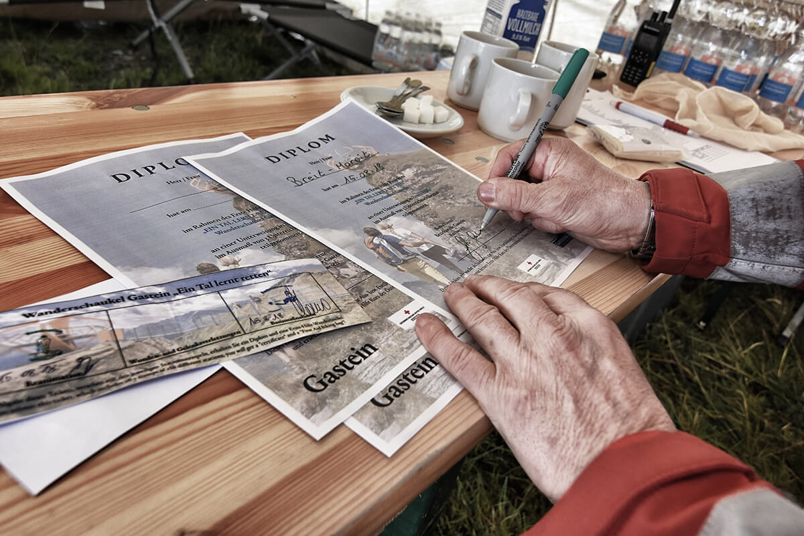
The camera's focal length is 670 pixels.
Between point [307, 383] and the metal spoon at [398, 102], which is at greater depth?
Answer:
The metal spoon at [398, 102].
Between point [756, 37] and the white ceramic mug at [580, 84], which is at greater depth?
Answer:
Point [756, 37].
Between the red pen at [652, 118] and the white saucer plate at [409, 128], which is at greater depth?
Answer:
The red pen.
